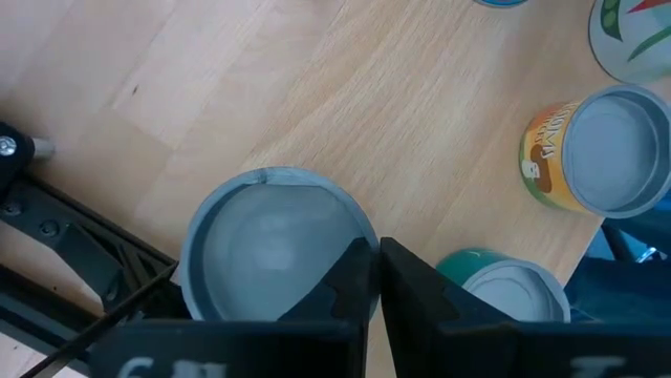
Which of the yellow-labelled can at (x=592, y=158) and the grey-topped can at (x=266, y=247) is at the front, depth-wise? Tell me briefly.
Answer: The grey-topped can is in front.
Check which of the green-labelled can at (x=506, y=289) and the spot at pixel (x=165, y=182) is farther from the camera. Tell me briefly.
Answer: The spot at pixel (x=165, y=182) is the more distant one.
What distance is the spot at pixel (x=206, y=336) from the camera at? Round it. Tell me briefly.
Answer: About 3 centimeters from the camera.
